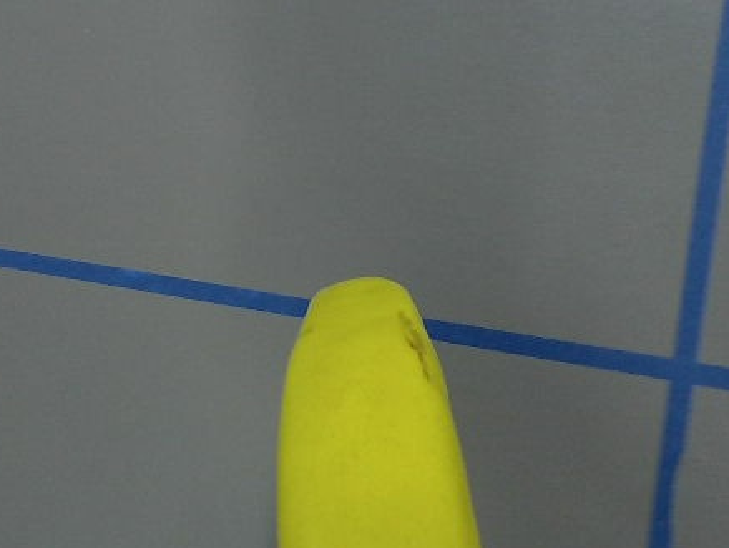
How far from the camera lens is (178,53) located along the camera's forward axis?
38.4 cm

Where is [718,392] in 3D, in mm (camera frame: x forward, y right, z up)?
(342, 152, -51)

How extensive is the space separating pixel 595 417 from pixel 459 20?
7.52 inches

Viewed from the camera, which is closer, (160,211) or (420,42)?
(420,42)

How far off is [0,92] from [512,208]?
28.1 cm

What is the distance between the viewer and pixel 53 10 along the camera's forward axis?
39.8cm

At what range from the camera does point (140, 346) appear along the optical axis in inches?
15.69

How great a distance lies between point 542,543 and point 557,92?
206 millimetres

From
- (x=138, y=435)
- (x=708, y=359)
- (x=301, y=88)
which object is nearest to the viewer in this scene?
(x=708, y=359)

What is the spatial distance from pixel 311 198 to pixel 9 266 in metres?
0.177

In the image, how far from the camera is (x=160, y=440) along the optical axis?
1.310 ft

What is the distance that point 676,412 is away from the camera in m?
0.345

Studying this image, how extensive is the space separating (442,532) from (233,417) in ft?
0.862

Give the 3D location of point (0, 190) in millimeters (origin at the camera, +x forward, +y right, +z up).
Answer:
(411, -201, 46)

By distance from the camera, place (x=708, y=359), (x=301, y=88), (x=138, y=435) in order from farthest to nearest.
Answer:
(x=138, y=435) → (x=301, y=88) → (x=708, y=359)

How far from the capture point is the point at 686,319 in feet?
1.121

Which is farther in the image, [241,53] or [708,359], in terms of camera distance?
[241,53]

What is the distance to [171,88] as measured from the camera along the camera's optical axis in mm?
386

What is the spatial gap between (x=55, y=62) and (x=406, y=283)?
222 millimetres

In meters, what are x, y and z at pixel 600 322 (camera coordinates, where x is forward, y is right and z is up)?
(0.350, 0.105, -0.022)

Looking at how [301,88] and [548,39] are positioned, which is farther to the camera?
[301,88]

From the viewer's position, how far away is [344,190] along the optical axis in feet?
1.215

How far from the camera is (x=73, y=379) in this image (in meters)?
0.409
